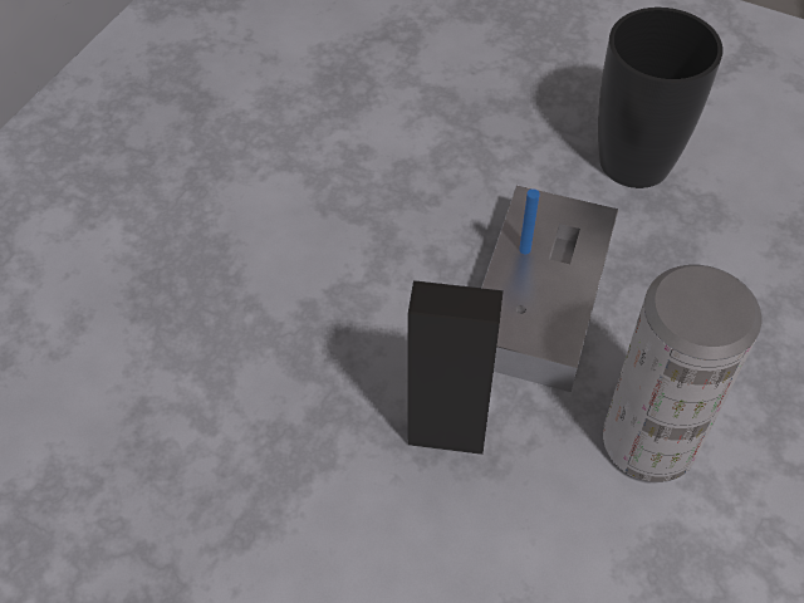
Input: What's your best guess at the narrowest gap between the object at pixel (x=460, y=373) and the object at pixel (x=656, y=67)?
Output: 19.7 centimeters
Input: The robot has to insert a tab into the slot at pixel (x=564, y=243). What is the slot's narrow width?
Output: 1.3 centimeters
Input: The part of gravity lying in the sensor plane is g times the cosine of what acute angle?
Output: 55 degrees
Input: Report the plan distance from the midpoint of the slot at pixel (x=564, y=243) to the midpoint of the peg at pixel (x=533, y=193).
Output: 2.5 centimeters
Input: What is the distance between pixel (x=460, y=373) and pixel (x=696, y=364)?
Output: 11.3 centimeters
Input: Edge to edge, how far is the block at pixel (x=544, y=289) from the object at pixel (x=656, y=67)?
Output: 3.9 centimeters
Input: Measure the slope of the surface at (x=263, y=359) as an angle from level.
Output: 0 degrees
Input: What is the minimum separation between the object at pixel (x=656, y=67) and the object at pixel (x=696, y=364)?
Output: 15.4 centimeters
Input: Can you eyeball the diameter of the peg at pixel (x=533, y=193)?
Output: 0.7 centimeters
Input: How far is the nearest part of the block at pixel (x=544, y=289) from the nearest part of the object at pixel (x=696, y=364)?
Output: 2.6 centimeters
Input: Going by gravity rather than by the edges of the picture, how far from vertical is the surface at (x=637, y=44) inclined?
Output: 2 degrees
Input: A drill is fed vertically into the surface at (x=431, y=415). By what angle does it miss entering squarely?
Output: 90 degrees
